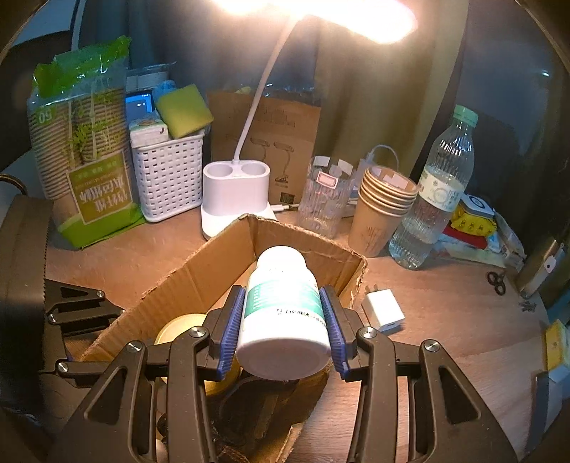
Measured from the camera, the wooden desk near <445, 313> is 22.0 centimeters away.
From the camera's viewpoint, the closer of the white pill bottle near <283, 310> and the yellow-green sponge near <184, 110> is the white pill bottle.
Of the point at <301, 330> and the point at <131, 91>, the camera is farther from the point at <131, 91>.
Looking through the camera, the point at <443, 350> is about 5.7 centimeters away.
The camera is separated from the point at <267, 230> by 22.2 centimeters.
